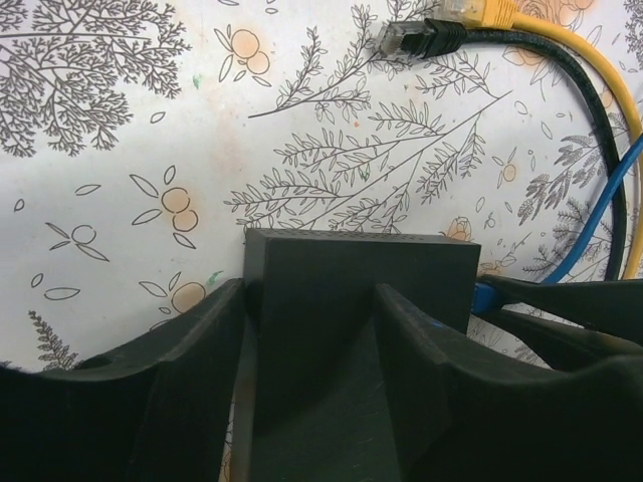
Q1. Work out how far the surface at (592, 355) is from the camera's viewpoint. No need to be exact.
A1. That's 14 centimetres.

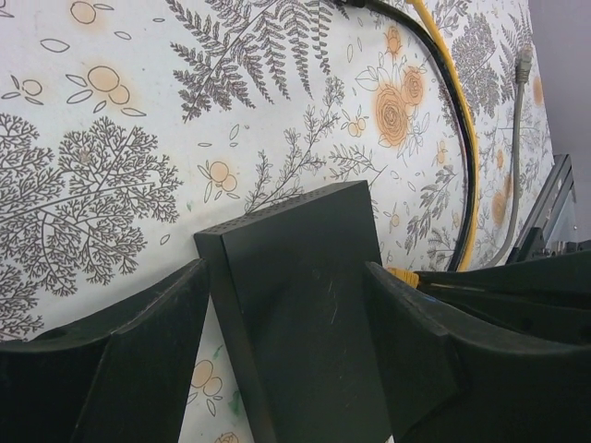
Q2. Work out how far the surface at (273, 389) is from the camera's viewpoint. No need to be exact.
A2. That's 16 centimetres.

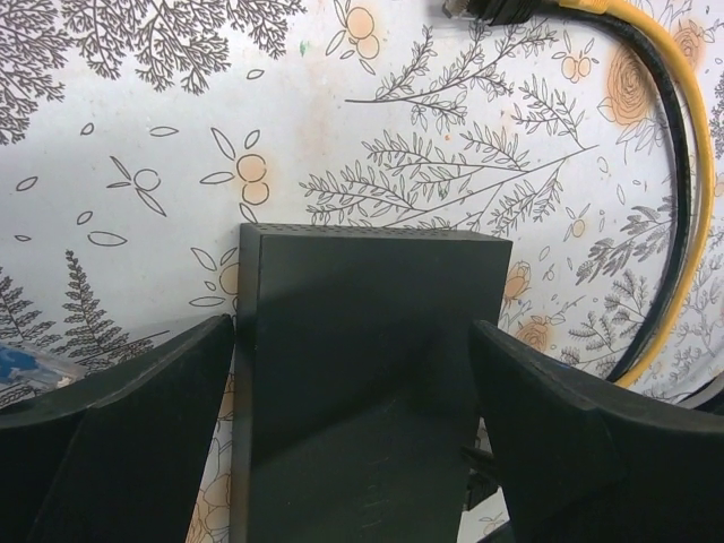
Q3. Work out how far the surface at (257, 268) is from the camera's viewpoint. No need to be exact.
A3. That's 13 centimetres.

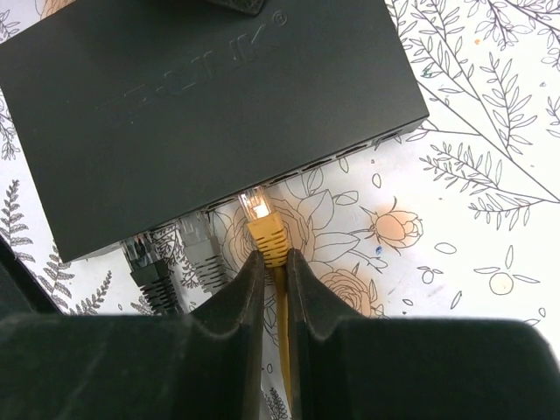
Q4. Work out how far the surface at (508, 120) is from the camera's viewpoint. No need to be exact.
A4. That's 13 centimetres.

